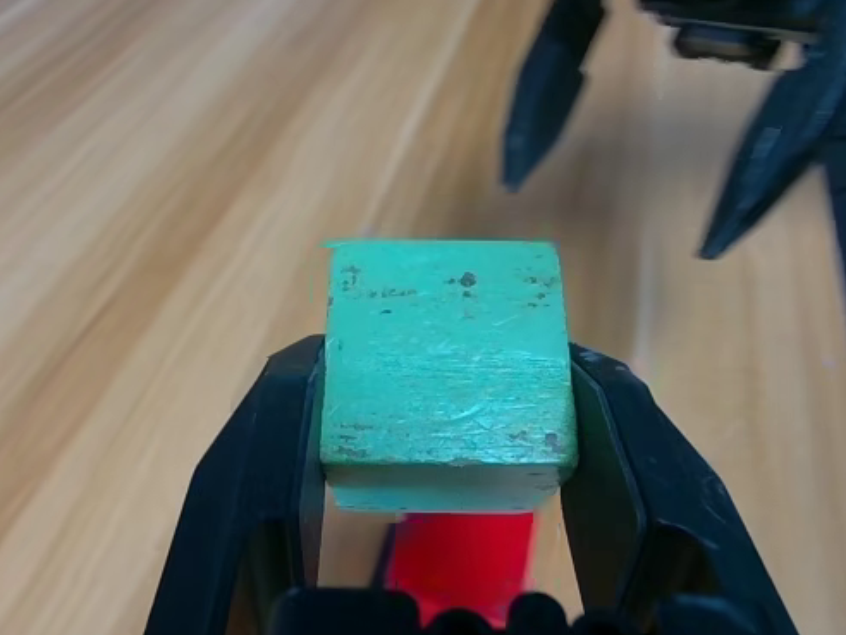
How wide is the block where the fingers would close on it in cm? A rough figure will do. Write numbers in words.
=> four centimetres
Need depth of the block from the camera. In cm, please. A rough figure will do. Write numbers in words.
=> eleven centimetres
